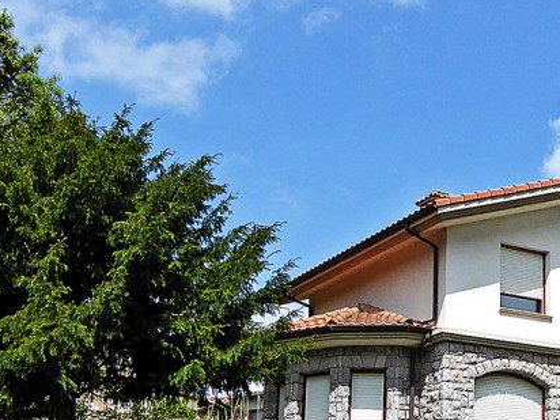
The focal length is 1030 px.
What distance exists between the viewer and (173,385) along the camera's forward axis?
47.5ft

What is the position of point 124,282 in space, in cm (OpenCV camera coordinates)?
(-195, 93, 1337)

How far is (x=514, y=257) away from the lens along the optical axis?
2419 cm

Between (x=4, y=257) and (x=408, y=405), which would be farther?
(x=408, y=405)

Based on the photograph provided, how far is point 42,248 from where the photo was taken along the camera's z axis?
13817 mm

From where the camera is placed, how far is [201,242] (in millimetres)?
15158

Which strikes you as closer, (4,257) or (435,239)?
(4,257)

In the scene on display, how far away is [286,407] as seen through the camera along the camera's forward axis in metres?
24.4

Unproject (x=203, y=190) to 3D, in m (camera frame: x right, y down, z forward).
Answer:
(-1.07, -0.26, 15.01)

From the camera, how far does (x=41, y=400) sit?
46.5 feet

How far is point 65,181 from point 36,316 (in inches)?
76.4

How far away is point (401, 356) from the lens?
23423 mm

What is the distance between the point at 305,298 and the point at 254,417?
643cm

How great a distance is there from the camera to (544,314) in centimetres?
2399

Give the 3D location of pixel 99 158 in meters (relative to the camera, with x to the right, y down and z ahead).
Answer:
(-2.30, -0.65, 13.85)

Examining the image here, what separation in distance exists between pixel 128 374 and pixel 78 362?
2249 millimetres

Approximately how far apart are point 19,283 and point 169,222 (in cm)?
211

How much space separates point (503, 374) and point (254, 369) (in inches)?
395

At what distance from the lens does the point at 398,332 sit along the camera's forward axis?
22.9 meters

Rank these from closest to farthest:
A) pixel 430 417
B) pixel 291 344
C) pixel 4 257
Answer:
pixel 4 257
pixel 291 344
pixel 430 417

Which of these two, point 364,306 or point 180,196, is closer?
point 180,196

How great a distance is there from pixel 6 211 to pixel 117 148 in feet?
5.45

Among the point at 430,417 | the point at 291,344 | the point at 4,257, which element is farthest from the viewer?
the point at 430,417
